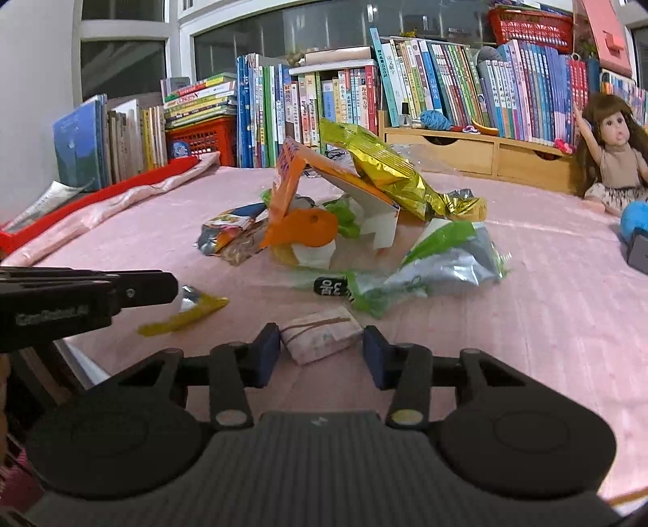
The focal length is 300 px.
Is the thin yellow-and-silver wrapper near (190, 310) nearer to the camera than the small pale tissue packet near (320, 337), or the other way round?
the small pale tissue packet

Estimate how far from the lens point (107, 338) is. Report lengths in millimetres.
173 mm

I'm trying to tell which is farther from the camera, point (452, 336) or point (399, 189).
point (399, 189)

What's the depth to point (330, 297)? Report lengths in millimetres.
209 mm

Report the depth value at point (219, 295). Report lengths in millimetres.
217 mm

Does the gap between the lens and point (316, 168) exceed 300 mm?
no

